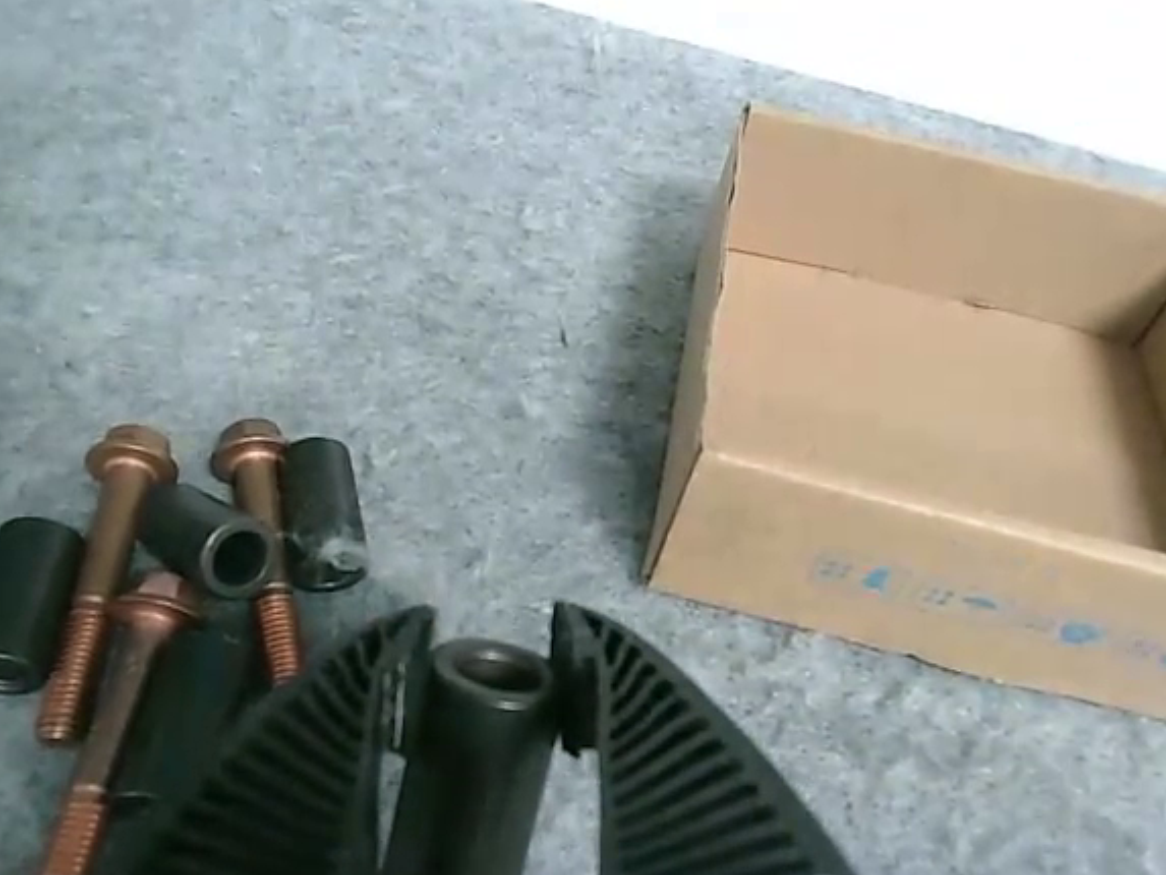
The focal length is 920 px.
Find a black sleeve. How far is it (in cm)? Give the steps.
Position in the image: (464, 798)
Opposite edges: (404, 777), (536, 811)
Span in pixels = √((536 − 404)² + (811 − 777)²) = 136 px
Actual span ≈ 1.8 cm
Distance from the camera = focal length × actual span ÷ span in pixels = 920 × 1.8 ÷ 136 = 12.2 cm
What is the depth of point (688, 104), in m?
0.390
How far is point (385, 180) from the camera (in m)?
0.328
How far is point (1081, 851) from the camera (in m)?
0.201
